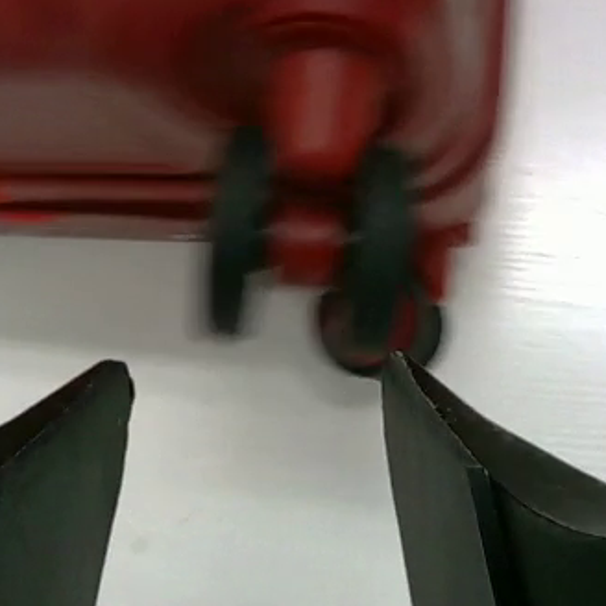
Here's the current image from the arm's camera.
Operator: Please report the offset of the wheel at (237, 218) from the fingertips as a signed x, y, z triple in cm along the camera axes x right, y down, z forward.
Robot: (-0.4, -3.3, 1.4)
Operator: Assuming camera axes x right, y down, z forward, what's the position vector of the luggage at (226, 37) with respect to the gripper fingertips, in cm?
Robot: (-0.7, -7.5, 1.9)
